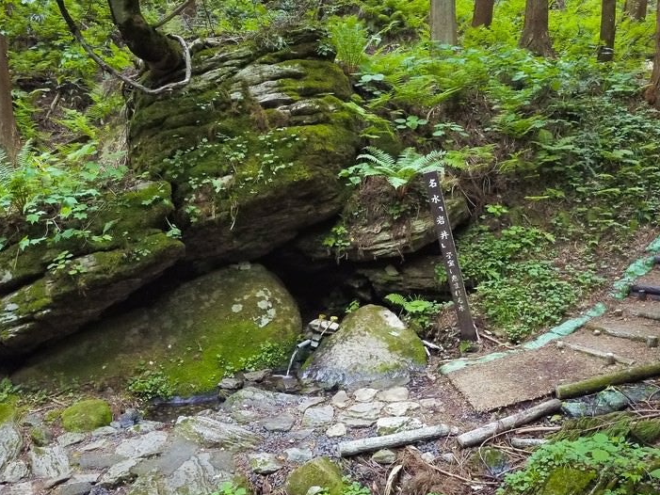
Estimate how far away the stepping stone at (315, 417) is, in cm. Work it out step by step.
Endpoints: (301, 419), (334, 414)
Actual span: about 32.6 cm
Span in pixels = sqrt((334 - 301)^2 + (419 - 414)^2) = 33 px
Focal length: about 480 px
Distance from the camera = focal length * actual span / span in pixels = 480 * 32.6 / 33 = 474.2 cm
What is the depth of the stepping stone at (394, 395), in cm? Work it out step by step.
Endpoints: (376, 396), (409, 392)
Actual span: about 34.0 cm
Span in pixels = sqrt((409 - 376)^2 + (396 - 392)^2) = 33 px
Distance from the camera = focal length * actual span / span in pixels = 480 * 34.0 / 33 = 494.5 cm
